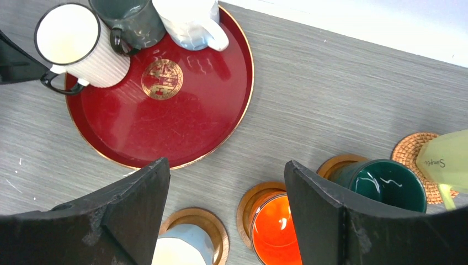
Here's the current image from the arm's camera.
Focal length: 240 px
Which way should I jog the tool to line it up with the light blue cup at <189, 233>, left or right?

left

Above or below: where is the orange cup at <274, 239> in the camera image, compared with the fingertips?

below

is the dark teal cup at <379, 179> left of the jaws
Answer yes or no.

no

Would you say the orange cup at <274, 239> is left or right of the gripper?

right

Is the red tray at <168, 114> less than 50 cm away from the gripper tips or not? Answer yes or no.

yes

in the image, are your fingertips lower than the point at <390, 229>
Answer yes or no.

no

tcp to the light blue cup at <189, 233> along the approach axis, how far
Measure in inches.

about 0.4 in

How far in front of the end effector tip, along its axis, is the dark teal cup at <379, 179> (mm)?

about 85 mm

